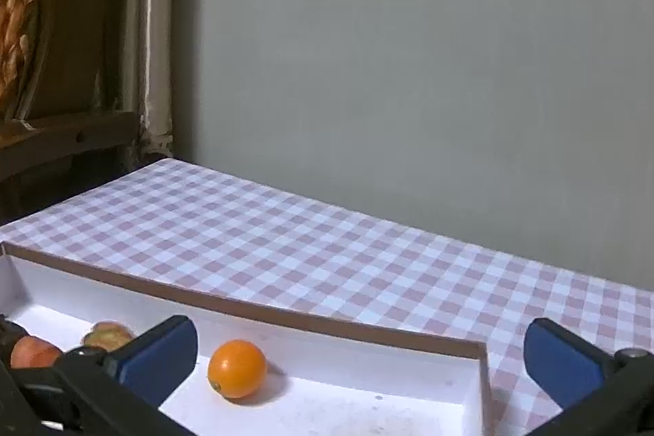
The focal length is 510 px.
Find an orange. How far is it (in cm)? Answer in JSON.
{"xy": [236, 368], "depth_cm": 25.3}
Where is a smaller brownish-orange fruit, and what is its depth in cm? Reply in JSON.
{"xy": [31, 352], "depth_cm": 23.5}
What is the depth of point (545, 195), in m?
0.470
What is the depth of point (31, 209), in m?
0.524
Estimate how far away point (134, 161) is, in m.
0.656
